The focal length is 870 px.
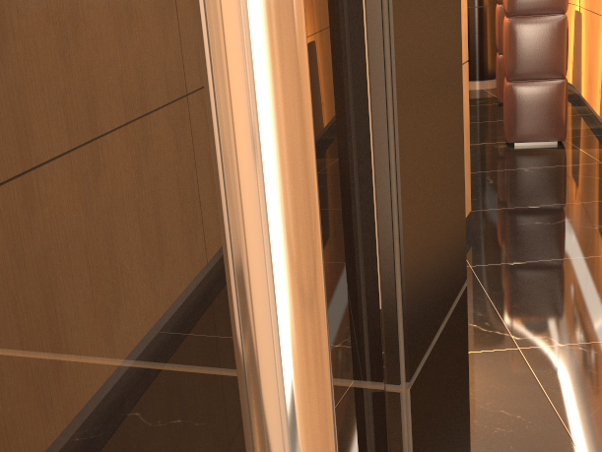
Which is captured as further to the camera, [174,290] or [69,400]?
[174,290]

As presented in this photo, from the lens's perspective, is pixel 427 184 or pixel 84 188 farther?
pixel 427 184

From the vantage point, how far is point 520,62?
6.74 m

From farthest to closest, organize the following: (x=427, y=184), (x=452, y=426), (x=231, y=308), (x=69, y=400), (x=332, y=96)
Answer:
(x=452, y=426)
(x=427, y=184)
(x=332, y=96)
(x=69, y=400)
(x=231, y=308)

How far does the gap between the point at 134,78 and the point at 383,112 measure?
718mm

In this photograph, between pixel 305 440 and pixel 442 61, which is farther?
pixel 442 61

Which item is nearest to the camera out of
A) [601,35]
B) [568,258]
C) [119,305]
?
[119,305]

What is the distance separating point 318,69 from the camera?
670 mm

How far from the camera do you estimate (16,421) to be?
8.7 inches

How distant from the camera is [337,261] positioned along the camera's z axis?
2.42 feet

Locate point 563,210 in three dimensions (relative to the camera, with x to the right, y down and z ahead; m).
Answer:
(1.56, -0.09, 5.13)

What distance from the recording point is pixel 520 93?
681 centimetres

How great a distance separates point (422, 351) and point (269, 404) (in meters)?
0.97

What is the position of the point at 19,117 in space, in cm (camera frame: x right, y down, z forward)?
(-7, -3, 23)

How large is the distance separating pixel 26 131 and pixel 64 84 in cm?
3

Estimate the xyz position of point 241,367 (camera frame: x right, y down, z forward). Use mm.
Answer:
(-15, 36, 219)

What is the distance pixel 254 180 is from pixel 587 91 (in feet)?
27.8

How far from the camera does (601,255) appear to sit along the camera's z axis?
14.1 feet

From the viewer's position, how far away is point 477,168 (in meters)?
6.32

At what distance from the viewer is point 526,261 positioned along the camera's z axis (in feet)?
14.1

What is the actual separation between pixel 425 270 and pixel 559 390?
6.67 feet

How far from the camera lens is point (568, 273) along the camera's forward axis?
13.4 feet

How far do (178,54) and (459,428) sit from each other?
1.20 m
